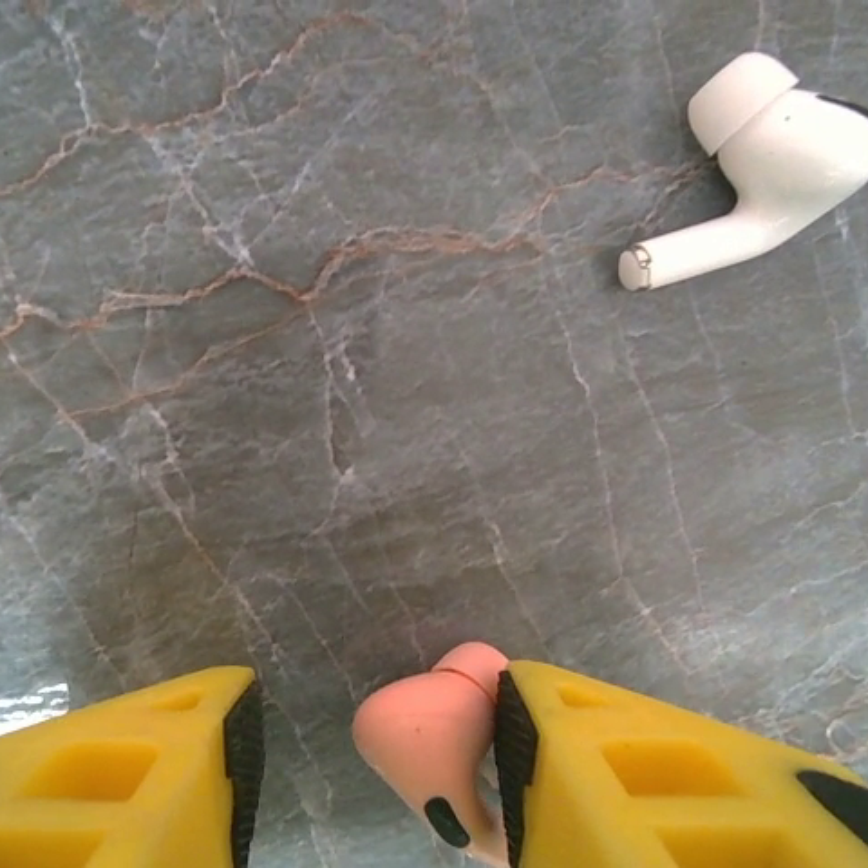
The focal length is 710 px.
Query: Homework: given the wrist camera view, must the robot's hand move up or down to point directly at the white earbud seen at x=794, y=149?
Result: up
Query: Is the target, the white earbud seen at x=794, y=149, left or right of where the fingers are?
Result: right
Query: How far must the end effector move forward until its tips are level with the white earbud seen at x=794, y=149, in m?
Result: 0.021 meters
